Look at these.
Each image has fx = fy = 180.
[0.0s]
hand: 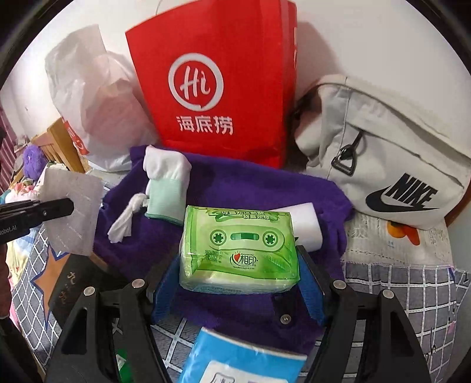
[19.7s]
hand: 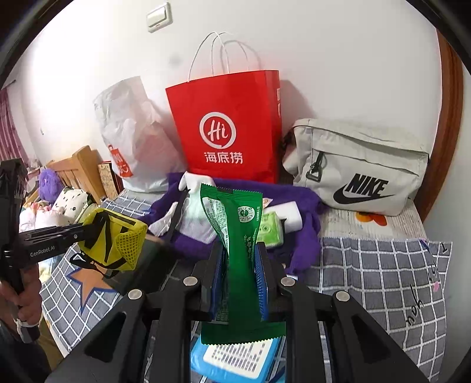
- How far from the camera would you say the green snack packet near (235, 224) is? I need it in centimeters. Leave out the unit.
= 12.2
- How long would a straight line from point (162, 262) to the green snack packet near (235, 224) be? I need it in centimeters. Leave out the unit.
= 22.2
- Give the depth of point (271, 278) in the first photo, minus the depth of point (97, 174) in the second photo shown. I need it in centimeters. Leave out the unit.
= -68.4
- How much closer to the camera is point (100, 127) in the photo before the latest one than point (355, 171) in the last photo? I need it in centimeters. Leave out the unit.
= 6.5
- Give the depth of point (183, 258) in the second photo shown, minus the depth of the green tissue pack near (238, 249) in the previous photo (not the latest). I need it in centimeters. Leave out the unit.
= 20.7
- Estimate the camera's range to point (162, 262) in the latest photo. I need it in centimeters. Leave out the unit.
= 27.8
